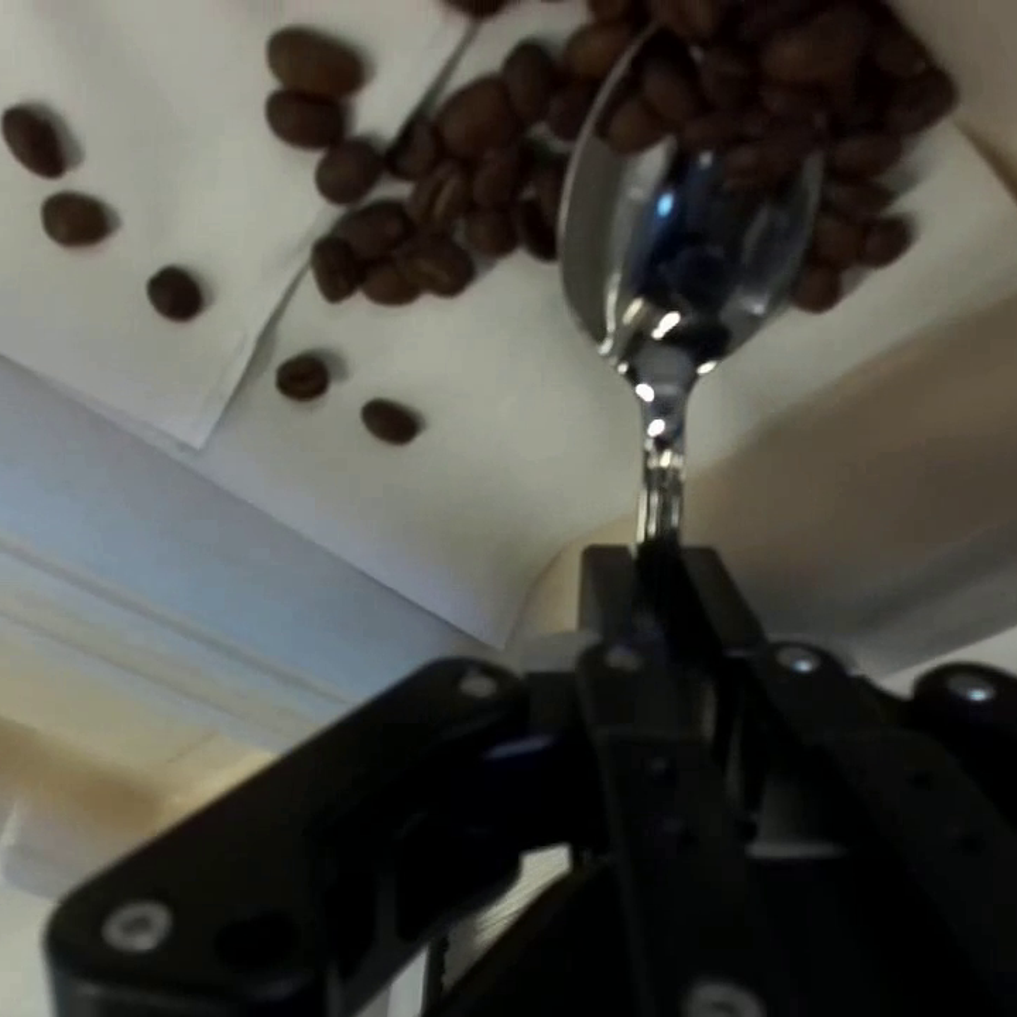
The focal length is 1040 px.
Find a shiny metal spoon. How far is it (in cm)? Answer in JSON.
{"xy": [680, 252], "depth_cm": 14.9}
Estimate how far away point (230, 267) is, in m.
0.164
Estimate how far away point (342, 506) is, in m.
0.207
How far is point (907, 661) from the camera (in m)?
0.171
